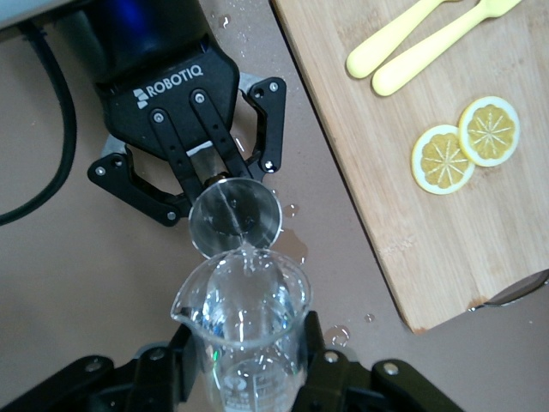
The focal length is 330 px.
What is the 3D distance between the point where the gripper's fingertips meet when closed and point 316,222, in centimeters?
15.5

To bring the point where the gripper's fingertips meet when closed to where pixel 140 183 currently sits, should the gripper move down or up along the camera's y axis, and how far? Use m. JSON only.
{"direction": "up", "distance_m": 0.073}

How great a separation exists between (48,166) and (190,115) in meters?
0.19

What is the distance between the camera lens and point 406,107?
27.4cm

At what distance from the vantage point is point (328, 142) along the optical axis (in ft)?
0.96

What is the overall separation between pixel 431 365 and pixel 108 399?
0.34m

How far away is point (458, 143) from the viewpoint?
281 mm

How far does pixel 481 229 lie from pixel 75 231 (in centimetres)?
36.3

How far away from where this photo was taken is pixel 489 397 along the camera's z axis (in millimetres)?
358

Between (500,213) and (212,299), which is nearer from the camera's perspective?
(212,299)

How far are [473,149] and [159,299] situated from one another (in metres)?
0.30

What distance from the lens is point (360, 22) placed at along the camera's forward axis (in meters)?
0.26

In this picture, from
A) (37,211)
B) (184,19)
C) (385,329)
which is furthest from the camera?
(385,329)

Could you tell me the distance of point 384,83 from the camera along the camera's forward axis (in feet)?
0.86

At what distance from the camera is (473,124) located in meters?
0.28

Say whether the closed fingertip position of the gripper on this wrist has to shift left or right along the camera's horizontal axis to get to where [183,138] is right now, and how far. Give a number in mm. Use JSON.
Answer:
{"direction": "left", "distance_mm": 35}

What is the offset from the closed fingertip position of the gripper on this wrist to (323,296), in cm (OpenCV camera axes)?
(5.6, 2.6, 15.4)

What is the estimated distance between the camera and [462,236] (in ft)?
0.99

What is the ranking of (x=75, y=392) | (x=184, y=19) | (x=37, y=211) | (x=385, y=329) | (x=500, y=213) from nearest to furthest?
(x=75, y=392), (x=184, y=19), (x=37, y=211), (x=500, y=213), (x=385, y=329)

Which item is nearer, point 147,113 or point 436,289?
point 147,113

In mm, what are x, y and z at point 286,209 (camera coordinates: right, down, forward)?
(8, 1, 299)

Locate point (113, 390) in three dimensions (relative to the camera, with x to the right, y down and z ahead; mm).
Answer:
(-52, 58, 104)

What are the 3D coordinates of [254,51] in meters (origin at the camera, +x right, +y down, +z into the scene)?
(-0.018, -0.129, 0.273)

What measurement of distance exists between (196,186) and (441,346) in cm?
31.3

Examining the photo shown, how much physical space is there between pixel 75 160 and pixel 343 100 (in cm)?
22.7

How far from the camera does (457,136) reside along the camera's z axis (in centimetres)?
28.0
